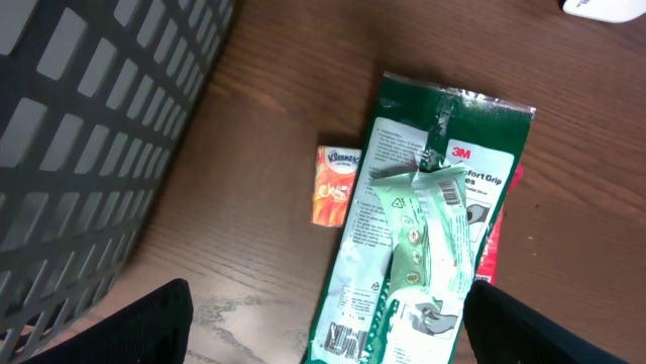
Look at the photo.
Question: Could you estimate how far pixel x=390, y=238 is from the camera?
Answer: 0.305 meters

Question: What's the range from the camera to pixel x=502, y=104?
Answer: 0.298 meters

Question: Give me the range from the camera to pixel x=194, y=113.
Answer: 0.331 meters

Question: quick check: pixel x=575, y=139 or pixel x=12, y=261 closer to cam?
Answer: pixel x=12, y=261

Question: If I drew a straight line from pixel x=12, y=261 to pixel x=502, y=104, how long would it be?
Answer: 0.354 meters

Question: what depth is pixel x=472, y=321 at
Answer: 0.092 meters

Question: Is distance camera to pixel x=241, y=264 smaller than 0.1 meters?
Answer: no

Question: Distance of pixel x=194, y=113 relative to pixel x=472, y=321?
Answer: 0.315 meters

